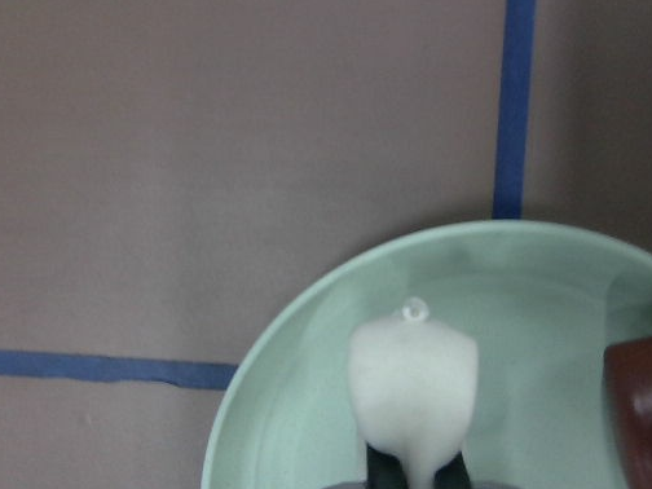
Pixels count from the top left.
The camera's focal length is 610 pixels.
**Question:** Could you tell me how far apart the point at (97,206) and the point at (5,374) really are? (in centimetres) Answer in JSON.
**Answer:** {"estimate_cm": 7.8}

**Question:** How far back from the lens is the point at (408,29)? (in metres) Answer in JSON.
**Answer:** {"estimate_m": 0.208}

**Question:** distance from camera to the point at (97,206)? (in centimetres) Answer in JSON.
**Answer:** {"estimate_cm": 23.2}

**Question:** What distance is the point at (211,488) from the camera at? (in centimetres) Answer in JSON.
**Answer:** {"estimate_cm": 21.1}

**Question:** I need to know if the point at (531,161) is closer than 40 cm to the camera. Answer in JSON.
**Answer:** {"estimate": true}

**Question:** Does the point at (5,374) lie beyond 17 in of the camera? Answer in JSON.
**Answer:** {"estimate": false}

